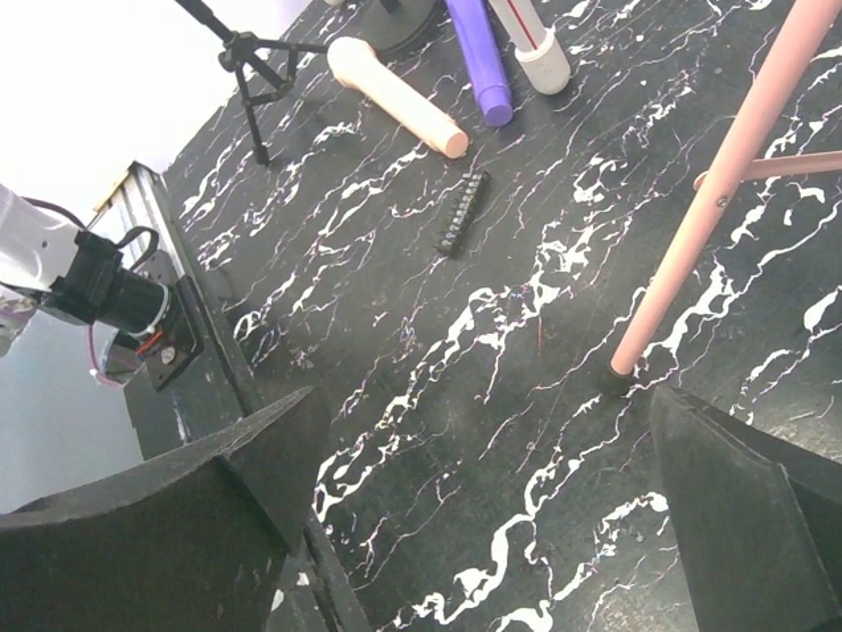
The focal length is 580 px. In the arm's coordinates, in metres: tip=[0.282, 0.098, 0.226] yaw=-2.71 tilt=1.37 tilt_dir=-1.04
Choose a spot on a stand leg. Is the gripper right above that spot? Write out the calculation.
Stand leg: at (707, 198)
Where the gripper would land: (663, 512)
Offset right in the picture ≈ 0.061 m
Offset up in the picture ≈ 0.101 m
Picture right, in the arm's axes = (cos(yaw), sin(yaw)) = (cos(-2.71), sin(-2.71)) = (-0.908, -0.418)
Picture up, in the arm's axes = (-sin(yaw), cos(yaw)) = (0.418, -0.908)
Move = offset right * picture right + offset up * picture up = 0.061 * (-0.908, -0.418) + 0.101 * (0.418, -0.908) = (-0.013, -0.117) m
Goal = tip + move = (0.282, 0.098) + (-0.013, -0.117) = (0.269, -0.019) m
Length of the move = sqrt((-0.013)^2 + (-0.117)^2) = 0.118 m
Lined up (within 0.02 m)? 0.118 >= 0.02, so no
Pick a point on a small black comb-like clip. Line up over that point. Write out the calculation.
Small black comb-like clip: at (461, 211)
Where the gripper would land: (663, 512)
Offset right in the picture ≈ -0.127 m
Offset up in the picture ≈ 0.248 m
Picture right, in the arm's axes = (cos(yaw), sin(yaw)) = (cos(-2.71), sin(-2.71)) = (-0.908, -0.418)
Picture up, in the arm's axes = (-sin(yaw), cos(yaw)) = (0.418, -0.908)
Move = offset right * picture right + offset up * picture up = -0.127 * (-0.908, -0.418) + 0.248 * (0.418, -0.908) = (0.219, -0.172) m
Goal = tip + move = (0.282, 0.098) + (0.219, -0.172) = (0.501, -0.074) m
Length of the move = sqrt(0.219^2 + (-0.172)^2) = 0.278 m
Lined up already (within 0.02 m)? 0.278 >= 0.02, so no
